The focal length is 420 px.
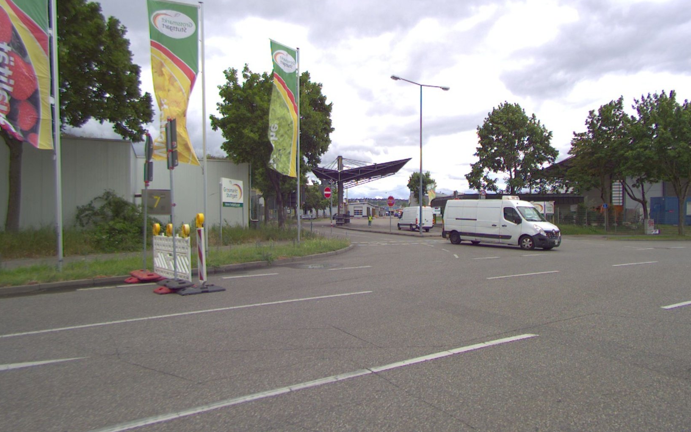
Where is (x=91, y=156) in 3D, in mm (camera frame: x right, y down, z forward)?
(-10522, -2342, 17123)

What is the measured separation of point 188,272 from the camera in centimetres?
879

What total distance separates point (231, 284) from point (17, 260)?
618 cm

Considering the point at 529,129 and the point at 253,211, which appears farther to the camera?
the point at 529,129

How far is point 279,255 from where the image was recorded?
13.6 m

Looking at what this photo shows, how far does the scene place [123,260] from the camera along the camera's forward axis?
37.2ft

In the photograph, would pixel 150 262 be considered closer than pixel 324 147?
Yes

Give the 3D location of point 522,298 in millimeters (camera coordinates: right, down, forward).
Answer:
(3061, 1374, 7274)

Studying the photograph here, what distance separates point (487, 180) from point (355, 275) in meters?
39.1

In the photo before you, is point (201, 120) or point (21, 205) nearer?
point (201, 120)

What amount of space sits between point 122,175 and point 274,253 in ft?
28.5

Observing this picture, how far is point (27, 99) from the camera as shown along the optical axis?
9898 mm

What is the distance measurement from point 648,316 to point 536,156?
41.1 m

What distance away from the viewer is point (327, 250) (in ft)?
51.9

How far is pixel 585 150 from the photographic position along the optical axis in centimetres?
4174

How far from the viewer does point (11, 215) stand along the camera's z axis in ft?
46.4

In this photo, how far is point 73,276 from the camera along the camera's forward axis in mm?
9220

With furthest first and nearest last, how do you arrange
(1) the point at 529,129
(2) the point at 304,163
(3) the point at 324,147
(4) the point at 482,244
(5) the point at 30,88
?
(1) the point at 529,129 → (3) the point at 324,147 → (2) the point at 304,163 → (4) the point at 482,244 → (5) the point at 30,88

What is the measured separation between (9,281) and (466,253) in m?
13.3

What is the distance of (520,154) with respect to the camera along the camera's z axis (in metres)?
42.9

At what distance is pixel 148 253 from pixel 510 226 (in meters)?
16.1

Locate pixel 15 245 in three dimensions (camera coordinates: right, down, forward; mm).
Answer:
(-10164, 873, 12712)

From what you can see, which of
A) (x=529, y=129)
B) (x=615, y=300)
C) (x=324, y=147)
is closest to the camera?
(x=615, y=300)
